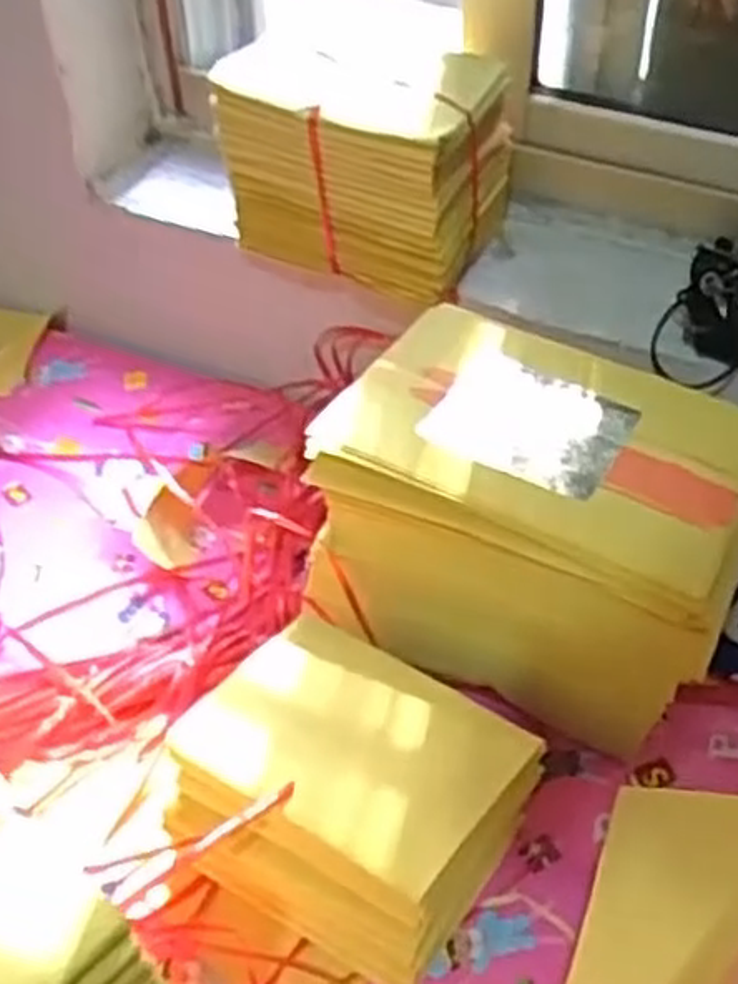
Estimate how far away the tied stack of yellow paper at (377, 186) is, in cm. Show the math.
Opposite edges: (221, 154), (511, 154)
Physical size: about 20.3 cm
Apparent size = 511 - 221 = 290 px
Focal length: about 1090 px
Depth = focal length * physical size / apparent size = 1090 * 20.3 / 290 = 76.3 cm
